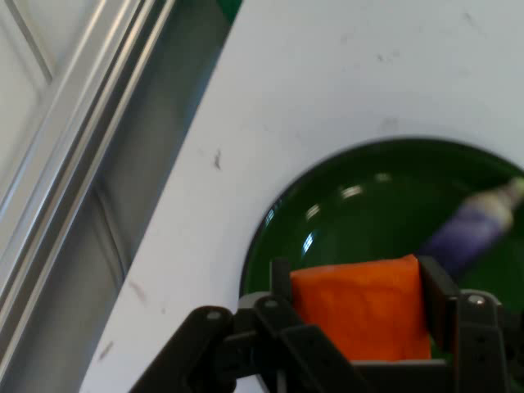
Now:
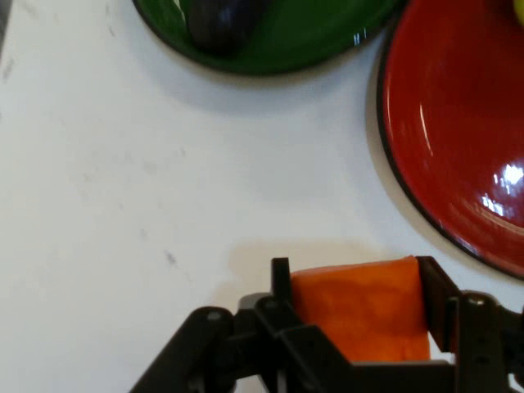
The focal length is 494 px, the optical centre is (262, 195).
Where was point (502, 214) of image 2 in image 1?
out of view
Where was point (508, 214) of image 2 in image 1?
out of view
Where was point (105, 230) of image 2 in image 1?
out of view
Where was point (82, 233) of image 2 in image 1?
out of view
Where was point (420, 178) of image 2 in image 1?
out of view
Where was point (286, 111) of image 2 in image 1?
out of view
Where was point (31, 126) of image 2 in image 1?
out of view
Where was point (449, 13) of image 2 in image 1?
out of view
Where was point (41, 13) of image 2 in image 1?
[151, 308]
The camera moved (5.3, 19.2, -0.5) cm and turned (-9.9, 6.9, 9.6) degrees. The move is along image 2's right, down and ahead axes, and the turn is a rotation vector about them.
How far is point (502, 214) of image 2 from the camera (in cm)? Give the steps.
Same point in image 1: out of view, so can't triangulate
Depth by eye ≈ 31.5 cm
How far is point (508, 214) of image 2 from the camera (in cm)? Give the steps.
Same point in image 1: out of view, so can't triangulate
Depth by eye ≈ 31.4 cm
